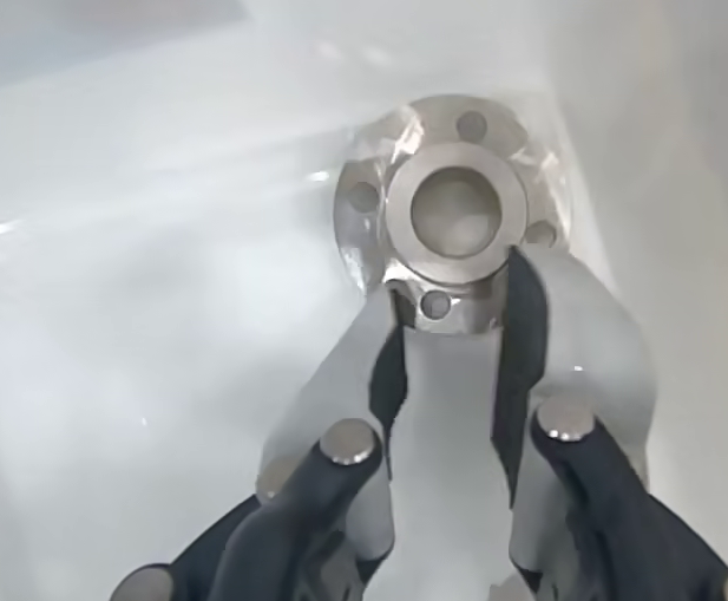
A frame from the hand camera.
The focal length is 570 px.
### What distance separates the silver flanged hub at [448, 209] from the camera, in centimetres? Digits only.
13.2

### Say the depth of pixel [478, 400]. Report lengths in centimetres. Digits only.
15.0

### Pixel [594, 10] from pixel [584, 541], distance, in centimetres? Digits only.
13.0

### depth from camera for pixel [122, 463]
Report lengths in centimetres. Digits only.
16.5

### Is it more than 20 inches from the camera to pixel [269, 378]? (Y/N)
N.

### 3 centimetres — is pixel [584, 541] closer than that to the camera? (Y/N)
N.

